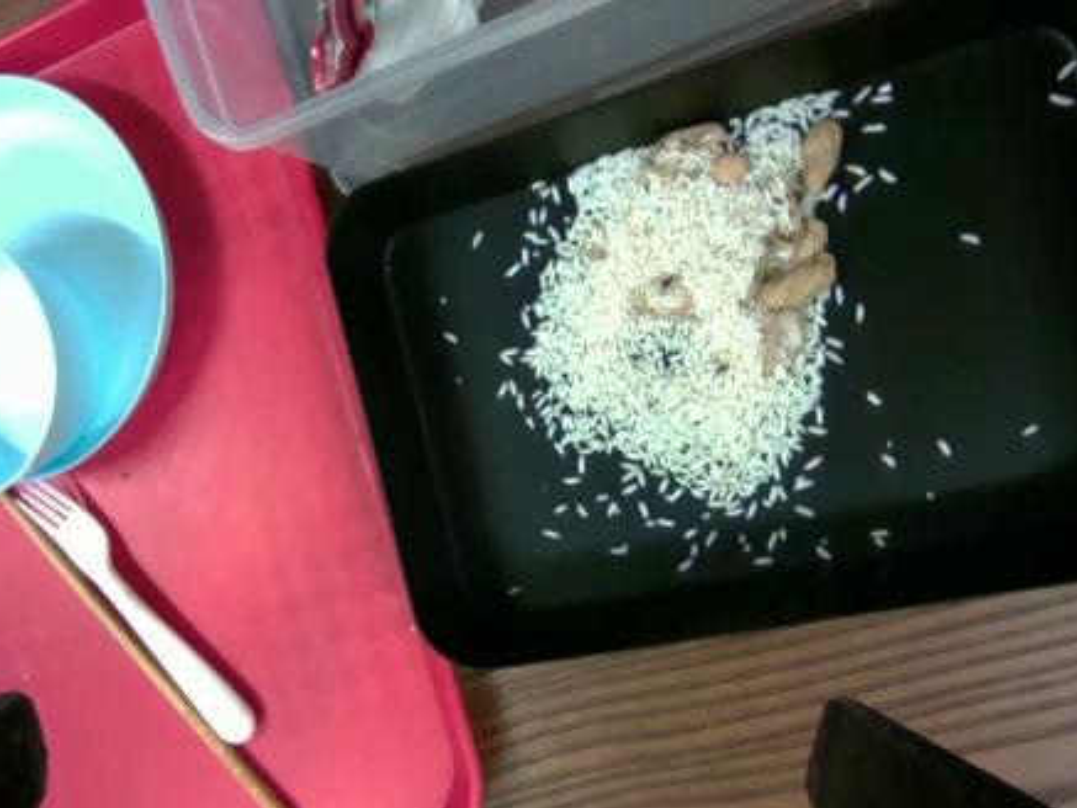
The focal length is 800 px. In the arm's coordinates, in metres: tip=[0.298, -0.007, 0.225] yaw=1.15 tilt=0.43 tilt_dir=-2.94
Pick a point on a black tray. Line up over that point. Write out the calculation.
Black tray: at (1026, 321)
Spot straight below the gripper: (578, 482)
Error right in the picture ≈ 0.151 m
Error up in the picture ≈ 0.062 m
Picture right, in the arm's axes = (cos(yaw), sin(yaw)) = (cos(1.15), sin(1.15)) = (0.408, 0.913)
Picture up, in the arm's axes = (-sin(yaw), cos(yaw)) = (-0.913, 0.408)
Move = error right * picture right + error up * picture up = 0.151 * (0.408, 0.913) + 0.062 * (-0.913, 0.408) = (0.005, 0.163) m
New position = tip + move = (0.298, -0.007) + (0.005, 0.163) = (0.303, 0.156) m
Length of the move = sqrt(0.005^2 + 0.163^2) = 0.163 m
Lined up before moving (within 0.02 m)? 0.163 >= 0.02, so no
